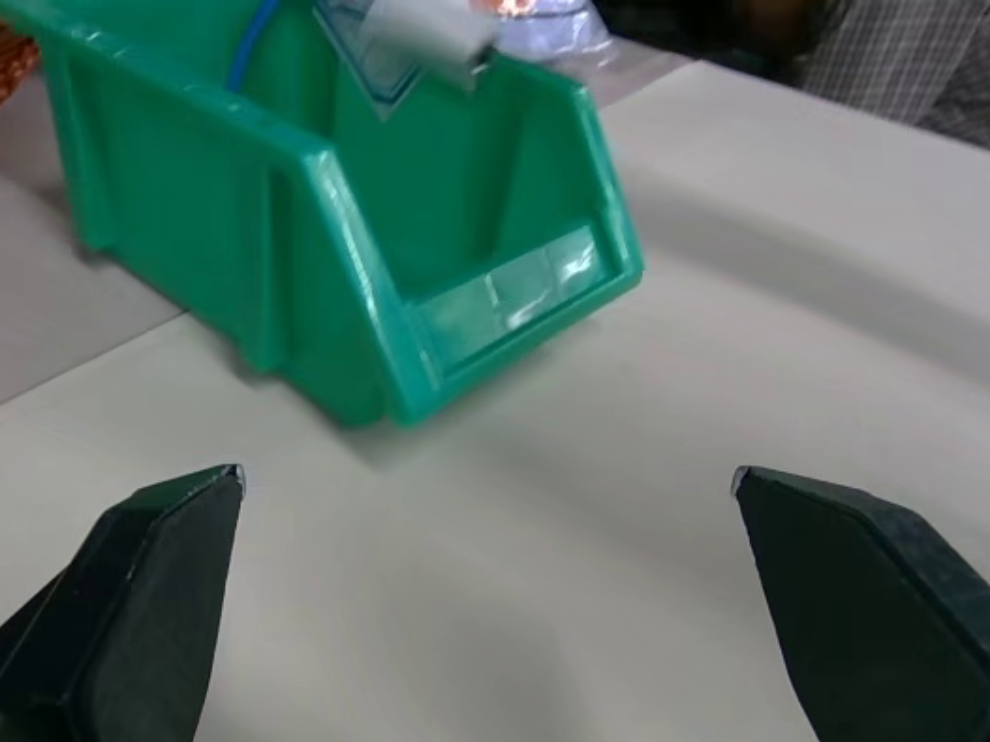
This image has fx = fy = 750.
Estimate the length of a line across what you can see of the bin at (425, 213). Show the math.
Physical size ≈ 17.5 cm
Endpoints: (72, 213), (628, 213)
Apparent size = 628 - 72 = 556 px
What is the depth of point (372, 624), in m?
0.162
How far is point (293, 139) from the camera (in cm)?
16.0
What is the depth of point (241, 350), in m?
0.224
